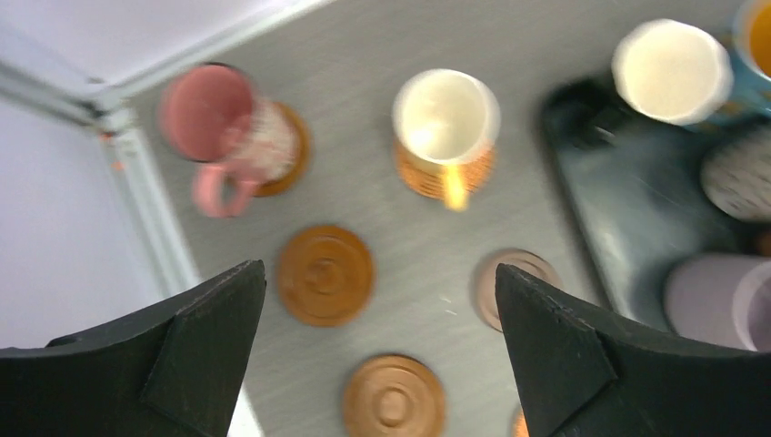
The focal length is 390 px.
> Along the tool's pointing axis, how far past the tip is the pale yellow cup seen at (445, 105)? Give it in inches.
around 8.4 inches
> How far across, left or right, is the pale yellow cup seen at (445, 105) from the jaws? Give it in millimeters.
right by 55 millimeters
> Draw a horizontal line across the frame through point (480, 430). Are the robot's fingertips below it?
no
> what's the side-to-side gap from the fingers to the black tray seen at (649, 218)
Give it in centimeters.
right by 28.7 centimeters
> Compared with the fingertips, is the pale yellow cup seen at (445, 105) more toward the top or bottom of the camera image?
top
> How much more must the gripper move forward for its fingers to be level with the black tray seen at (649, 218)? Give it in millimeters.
around 189 millimeters
